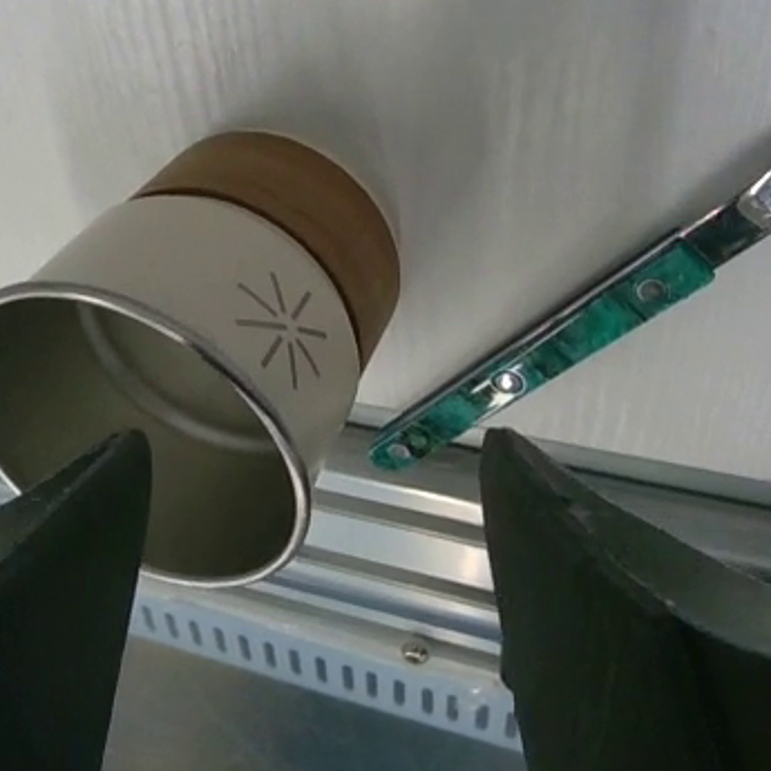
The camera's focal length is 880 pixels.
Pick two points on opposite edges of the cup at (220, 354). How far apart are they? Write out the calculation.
Real size ~ 6.4 cm
Opposite edges: (59, 254), (340, 428)
Size in pixels = sqrt((340 - 59)**2 + (428 - 254)**2) = 331 px
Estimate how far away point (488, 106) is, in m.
0.191
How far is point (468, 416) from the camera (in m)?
0.236
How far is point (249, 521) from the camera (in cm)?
19.4
